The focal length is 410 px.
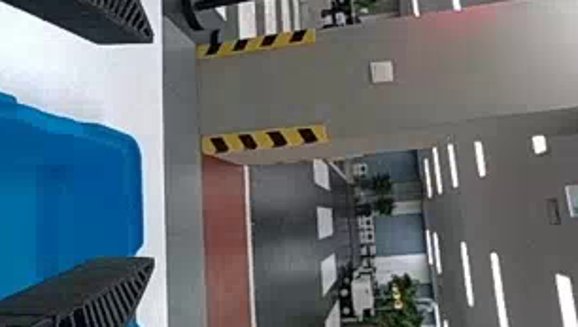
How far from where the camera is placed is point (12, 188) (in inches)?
14.95

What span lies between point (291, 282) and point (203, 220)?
90.00 inches

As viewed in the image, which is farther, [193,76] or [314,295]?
[314,295]

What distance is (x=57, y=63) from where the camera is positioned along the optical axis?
44.8cm

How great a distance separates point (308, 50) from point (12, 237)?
7.509 ft

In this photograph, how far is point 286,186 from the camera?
4.74 metres

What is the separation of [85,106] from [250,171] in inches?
120.09

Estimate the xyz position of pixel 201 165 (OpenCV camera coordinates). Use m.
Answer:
(-0.545, 0.010, 2.571)

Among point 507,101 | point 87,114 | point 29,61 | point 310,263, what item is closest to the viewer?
point 29,61

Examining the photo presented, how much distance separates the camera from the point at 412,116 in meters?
2.32

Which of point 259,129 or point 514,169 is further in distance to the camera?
point 514,169

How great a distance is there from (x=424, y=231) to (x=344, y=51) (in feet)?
22.03

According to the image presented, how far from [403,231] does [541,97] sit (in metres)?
6.59

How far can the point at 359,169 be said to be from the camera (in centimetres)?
884.2

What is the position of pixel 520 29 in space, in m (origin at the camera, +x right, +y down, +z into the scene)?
(1.304, -0.757, 2.238)

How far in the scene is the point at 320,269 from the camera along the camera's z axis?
20.566 feet

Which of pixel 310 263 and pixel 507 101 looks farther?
pixel 310 263

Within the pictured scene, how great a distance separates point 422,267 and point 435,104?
670.0 centimetres

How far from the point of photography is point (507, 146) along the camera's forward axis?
4541mm

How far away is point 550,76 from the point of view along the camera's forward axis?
7.122 ft

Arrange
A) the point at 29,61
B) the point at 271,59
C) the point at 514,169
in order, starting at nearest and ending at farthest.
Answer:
1. the point at 29,61
2. the point at 271,59
3. the point at 514,169

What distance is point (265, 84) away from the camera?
2532 millimetres

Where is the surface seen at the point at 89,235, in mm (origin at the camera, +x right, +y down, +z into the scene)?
(-207, 75, 433)
